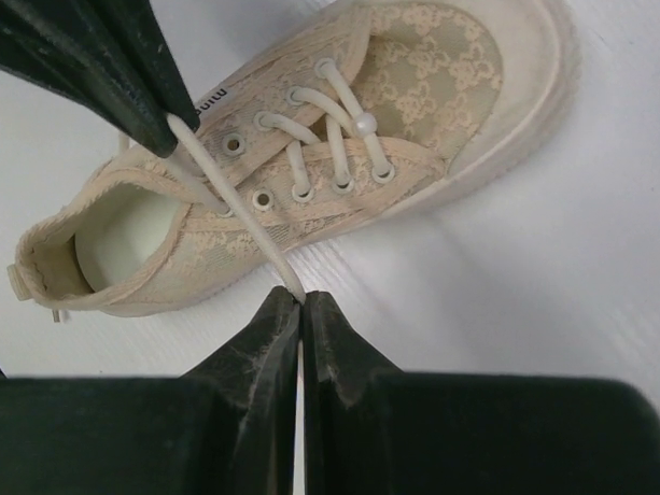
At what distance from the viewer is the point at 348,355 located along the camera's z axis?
92 millimetres

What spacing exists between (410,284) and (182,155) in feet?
0.408

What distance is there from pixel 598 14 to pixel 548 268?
0.111 metres

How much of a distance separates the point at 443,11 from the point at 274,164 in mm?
83

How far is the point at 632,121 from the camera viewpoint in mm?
201

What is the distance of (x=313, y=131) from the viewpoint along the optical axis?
18.5 cm

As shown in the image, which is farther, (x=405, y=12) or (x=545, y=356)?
(x=545, y=356)

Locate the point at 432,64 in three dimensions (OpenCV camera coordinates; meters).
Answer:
(0.040, -0.071, 0.181)

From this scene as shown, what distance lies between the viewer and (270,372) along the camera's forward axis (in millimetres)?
81

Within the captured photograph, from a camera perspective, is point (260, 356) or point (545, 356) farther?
point (545, 356)

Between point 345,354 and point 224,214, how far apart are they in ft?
0.350

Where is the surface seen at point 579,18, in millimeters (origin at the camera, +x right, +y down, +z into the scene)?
(107, -98, 201)

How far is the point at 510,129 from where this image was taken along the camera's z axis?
170 millimetres

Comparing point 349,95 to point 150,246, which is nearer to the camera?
point 349,95

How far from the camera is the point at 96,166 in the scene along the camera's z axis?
0.262 metres

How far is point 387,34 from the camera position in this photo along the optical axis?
178 millimetres

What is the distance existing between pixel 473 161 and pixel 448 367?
0.107 m

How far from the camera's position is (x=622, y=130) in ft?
0.665

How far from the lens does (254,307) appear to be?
251 millimetres

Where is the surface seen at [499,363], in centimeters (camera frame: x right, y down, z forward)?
(8.1, 5.5, 22.6)

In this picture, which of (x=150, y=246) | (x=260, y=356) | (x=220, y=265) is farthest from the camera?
(x=150, y=246)

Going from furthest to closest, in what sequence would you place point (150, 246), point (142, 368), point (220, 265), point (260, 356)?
1. point (142, 368)
2. point (150, 246)
3. point (220, 265)
4. point (260, 356)

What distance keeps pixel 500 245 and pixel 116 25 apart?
0.179 meters
